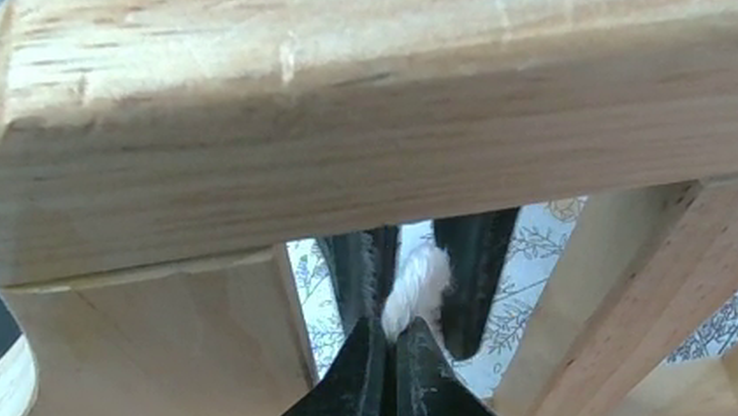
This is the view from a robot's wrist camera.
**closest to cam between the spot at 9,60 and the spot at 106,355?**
spot at 9,60

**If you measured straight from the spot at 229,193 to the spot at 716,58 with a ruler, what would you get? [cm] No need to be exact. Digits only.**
5

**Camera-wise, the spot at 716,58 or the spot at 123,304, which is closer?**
spot at 716,58

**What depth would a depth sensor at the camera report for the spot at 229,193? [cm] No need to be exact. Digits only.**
7

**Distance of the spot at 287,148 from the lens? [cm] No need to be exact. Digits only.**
7

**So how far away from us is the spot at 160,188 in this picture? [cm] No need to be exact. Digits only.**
7

